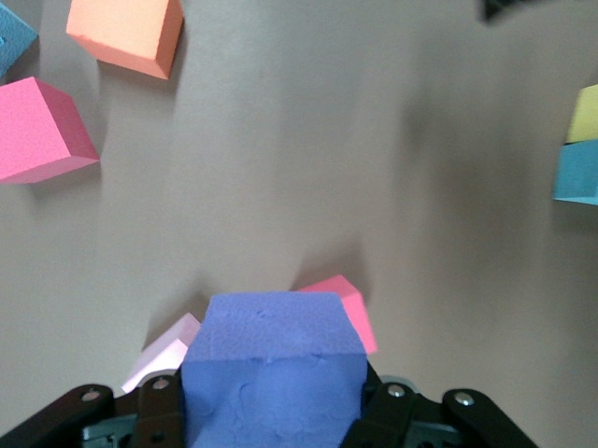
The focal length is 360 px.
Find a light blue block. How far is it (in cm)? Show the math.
Location: (576, 186)
Opposite edges: (576, 144), (576, 201)
Size in pixels = 201 - 144 = 57 px
True size: about 6.2 cm
Distance from the camera = focal length * true size / size in pixels = 360 * 6.2 / 57 = 39.2 cm
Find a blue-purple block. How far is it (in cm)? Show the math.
Location: (275, 364)
Opposite edges: (182, 370), (366, 370)
Size in pixels = 366 - 182 = 184 px
True size: about 5.7 cm
Distance from the camera = focal length * true size / size in pixels = 360 * 5.7 / 184 = 11.2 cm
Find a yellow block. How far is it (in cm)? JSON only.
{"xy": [584, 123], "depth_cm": 38.3}
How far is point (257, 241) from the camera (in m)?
0.36
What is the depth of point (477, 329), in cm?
41.2
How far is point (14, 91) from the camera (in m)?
0.25
